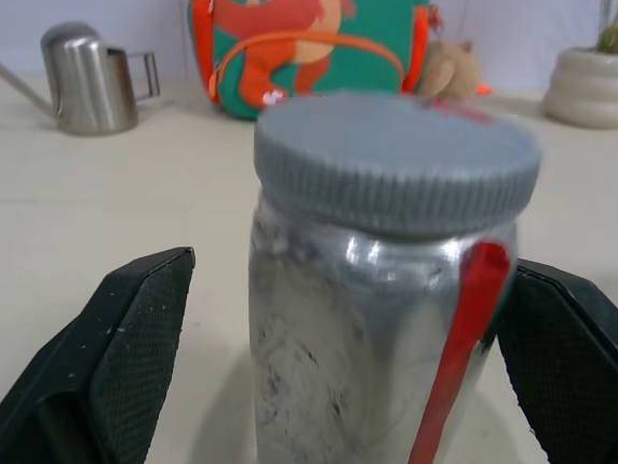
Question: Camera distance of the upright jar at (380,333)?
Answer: ~0.063m

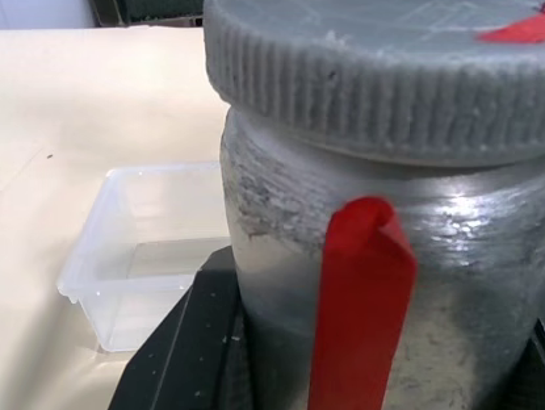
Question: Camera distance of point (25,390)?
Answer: ~0.231m

